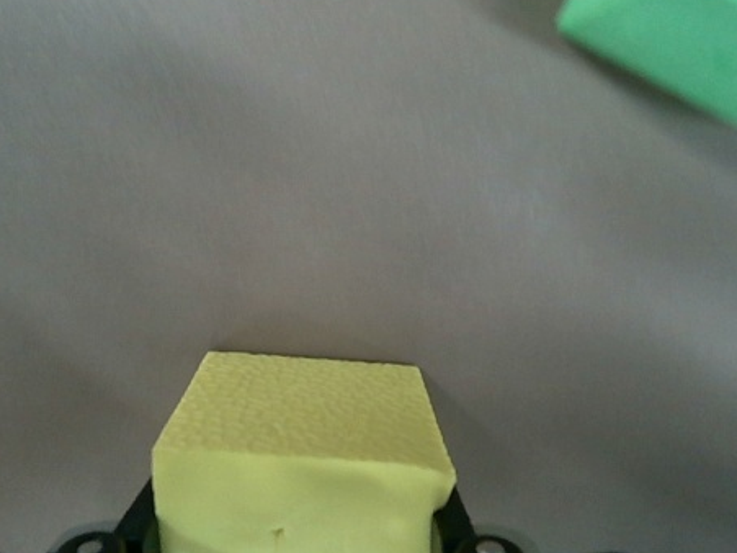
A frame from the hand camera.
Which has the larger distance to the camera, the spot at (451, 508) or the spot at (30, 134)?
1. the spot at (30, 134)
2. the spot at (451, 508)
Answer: 1
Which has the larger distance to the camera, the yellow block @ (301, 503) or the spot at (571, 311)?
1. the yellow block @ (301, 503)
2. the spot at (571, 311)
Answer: 2
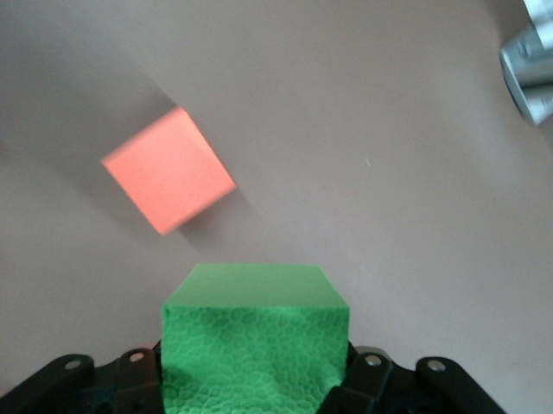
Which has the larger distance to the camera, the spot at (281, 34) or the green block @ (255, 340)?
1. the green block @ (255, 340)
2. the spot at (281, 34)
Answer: 2
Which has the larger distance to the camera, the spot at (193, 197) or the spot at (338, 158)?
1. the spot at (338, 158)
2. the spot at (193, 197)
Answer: 1
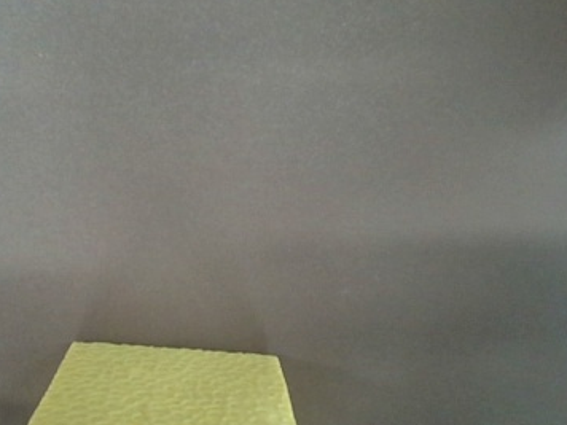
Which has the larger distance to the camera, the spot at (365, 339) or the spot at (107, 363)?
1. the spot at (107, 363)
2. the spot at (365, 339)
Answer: 2
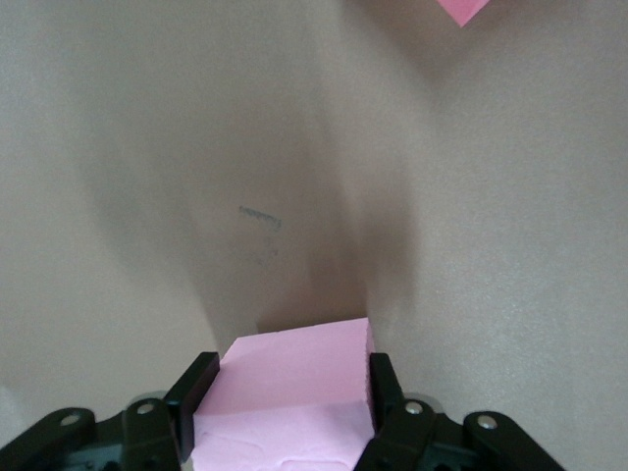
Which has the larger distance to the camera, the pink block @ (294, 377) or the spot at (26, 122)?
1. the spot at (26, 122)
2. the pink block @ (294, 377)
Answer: 1
